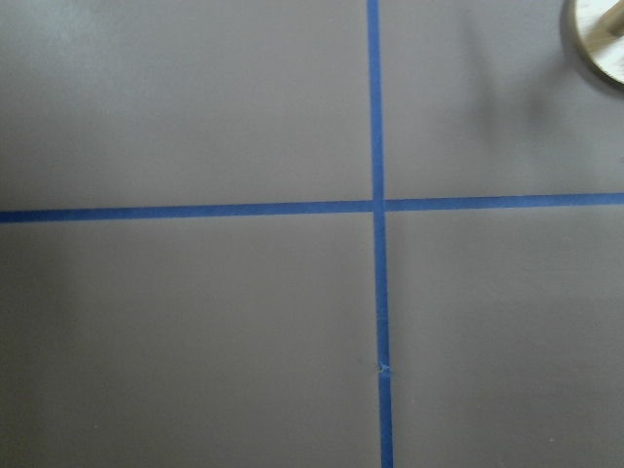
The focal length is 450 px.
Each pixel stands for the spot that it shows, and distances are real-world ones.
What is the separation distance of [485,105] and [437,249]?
12.7cm

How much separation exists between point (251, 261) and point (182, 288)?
60mm

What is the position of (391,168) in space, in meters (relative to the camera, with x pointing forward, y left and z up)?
(0.378, -0.066, 0.057)

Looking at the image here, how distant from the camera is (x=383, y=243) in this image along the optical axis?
1.229 feet

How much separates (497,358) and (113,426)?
1.041 feet

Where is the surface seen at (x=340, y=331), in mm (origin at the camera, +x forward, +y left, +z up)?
(371, -23, -77)

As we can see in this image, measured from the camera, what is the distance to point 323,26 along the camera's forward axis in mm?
385

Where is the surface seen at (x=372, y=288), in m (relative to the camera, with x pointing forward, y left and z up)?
(0.373, -0.050, -0.042)

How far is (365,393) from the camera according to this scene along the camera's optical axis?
1.207ft

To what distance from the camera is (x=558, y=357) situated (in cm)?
36.8

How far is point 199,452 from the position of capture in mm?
367

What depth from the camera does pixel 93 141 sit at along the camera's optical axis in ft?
1.25

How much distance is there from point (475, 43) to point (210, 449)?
0.40 meters

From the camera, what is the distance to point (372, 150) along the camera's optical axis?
37.9 centimetres

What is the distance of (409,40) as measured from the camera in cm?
38.4

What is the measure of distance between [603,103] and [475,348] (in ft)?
0.76

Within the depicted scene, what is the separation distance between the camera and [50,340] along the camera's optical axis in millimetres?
373

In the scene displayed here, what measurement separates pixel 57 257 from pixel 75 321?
55 mm
